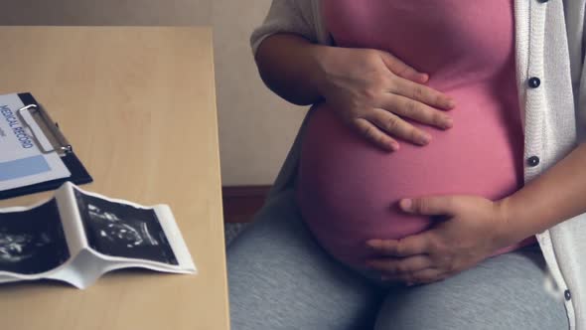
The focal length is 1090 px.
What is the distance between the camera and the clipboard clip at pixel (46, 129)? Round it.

1.4m

